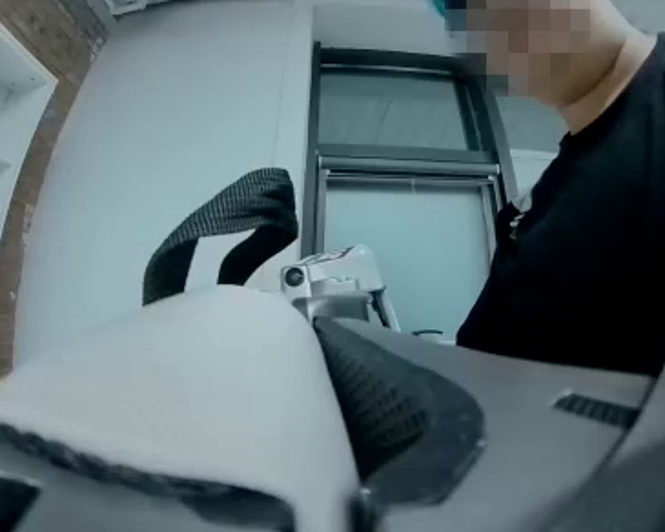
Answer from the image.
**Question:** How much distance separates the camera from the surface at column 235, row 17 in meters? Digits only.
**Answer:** 0.879

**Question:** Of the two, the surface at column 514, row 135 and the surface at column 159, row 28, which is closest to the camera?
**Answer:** surface at column 159, row 28

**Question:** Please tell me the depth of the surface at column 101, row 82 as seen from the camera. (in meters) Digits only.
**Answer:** 0.819

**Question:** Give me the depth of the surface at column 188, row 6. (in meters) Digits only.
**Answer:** 0.868

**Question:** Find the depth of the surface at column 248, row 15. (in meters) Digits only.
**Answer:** 0.884

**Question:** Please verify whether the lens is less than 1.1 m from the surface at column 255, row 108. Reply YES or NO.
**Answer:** YES

